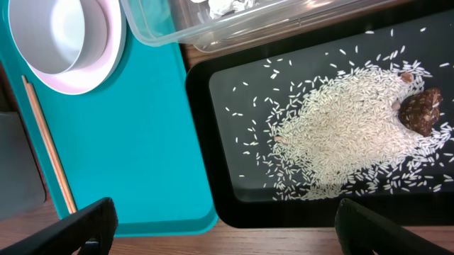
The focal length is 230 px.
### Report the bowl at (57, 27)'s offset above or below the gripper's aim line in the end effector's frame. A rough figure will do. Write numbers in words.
up sixty-six millimetres

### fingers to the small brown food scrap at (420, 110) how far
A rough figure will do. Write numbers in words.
one hundred ninety-three millimetres

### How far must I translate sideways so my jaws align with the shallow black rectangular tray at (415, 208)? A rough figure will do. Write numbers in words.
right one hundred eighty-one millimetres

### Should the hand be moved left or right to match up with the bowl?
left

